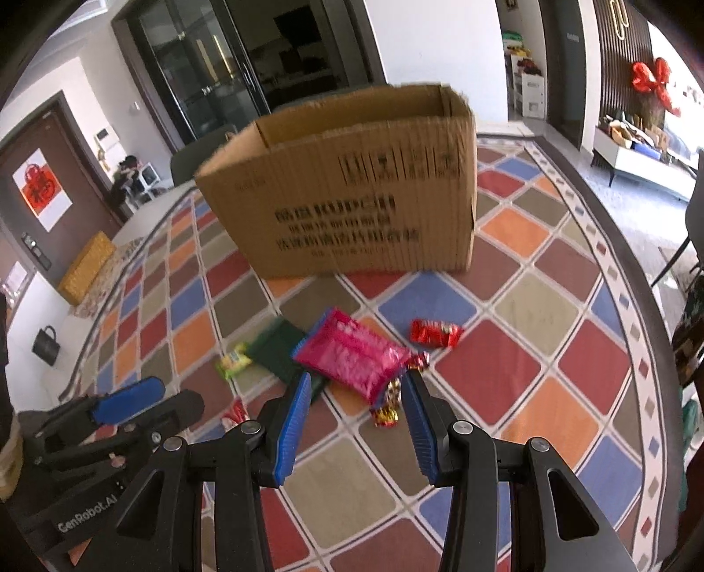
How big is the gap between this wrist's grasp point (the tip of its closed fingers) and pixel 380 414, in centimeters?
6.8

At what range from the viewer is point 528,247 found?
24.3cm

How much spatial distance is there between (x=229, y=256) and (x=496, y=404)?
37.5 centimetres

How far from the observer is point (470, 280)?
0.239m

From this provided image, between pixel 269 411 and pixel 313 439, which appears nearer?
pixel 269 411

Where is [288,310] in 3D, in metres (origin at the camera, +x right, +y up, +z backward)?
(-0.068, -0.008, -0.273)

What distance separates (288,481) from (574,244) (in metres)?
0.368

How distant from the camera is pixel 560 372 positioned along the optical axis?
16.6 centimetres

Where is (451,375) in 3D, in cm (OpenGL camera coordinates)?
(7.3, -5.5, -19.3)

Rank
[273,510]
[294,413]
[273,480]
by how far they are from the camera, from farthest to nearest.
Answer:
[273,510], [294,413], [273,480]

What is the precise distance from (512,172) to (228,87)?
1.721 m

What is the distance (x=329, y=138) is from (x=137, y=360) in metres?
0.383

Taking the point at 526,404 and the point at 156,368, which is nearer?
the point at 526,404

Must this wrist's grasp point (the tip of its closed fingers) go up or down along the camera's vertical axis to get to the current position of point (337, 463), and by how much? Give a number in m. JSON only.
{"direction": "down", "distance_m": 0.081}

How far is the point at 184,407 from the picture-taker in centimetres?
11.4

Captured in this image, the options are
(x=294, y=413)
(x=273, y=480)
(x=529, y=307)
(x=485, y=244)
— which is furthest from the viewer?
(x=485, y=244)

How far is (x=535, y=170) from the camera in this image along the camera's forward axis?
0.325 metres

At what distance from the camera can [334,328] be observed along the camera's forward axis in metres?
0.216

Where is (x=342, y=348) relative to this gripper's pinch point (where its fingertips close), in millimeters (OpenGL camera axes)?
(-11, 2, -76)

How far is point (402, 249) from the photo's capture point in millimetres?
233

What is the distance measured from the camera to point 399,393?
179mm

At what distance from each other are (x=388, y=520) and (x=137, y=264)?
0.676 m

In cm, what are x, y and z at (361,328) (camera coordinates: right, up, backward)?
(0.5, -2.0, -21.6)

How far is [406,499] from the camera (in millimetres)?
148

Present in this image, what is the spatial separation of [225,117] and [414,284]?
1846 mm

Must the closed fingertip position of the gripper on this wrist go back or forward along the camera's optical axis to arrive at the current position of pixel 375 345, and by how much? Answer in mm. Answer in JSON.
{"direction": "forward", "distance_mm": 77}
